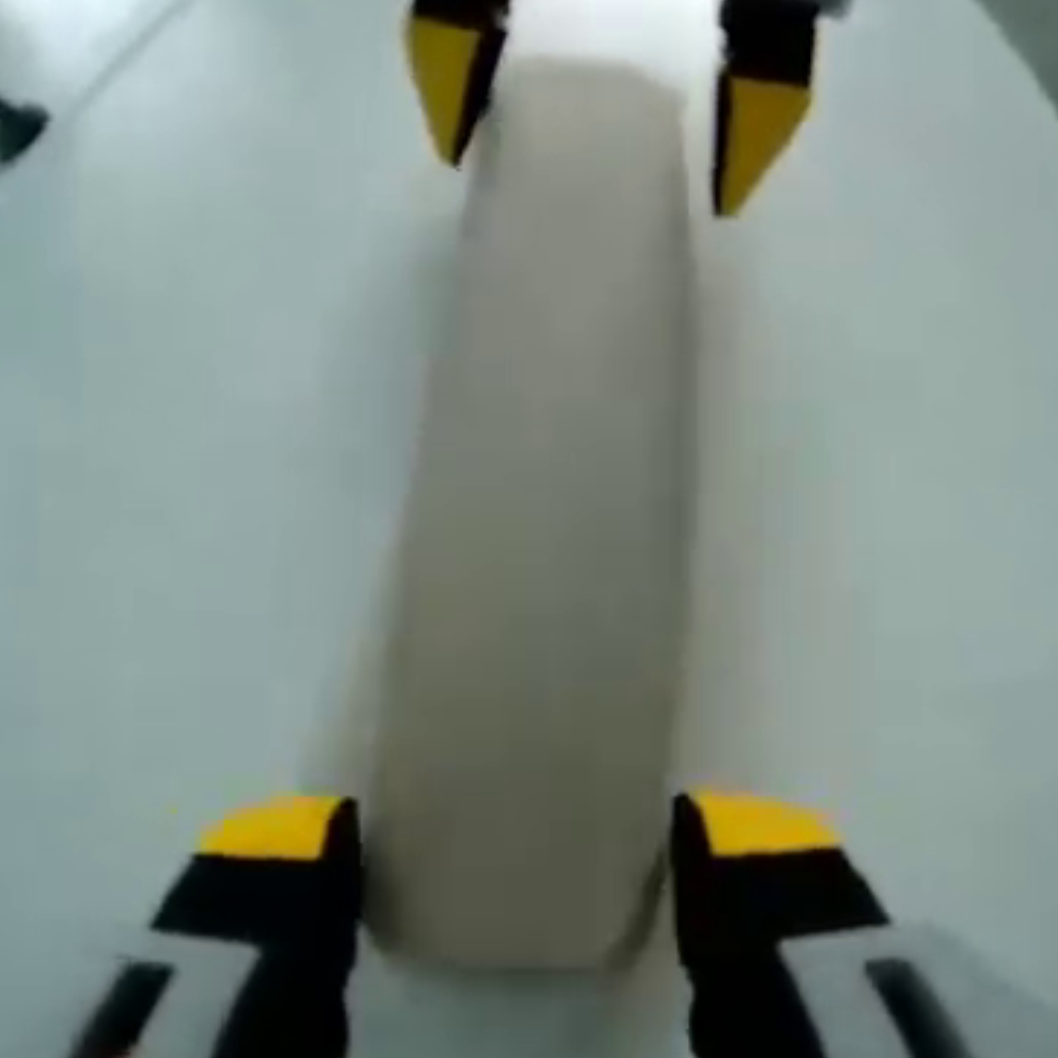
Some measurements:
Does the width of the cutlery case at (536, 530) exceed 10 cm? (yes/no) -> No
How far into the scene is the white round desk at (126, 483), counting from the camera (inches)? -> Approximately 5.5 in
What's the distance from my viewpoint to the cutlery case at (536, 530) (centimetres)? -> Approximately 11.1 cm
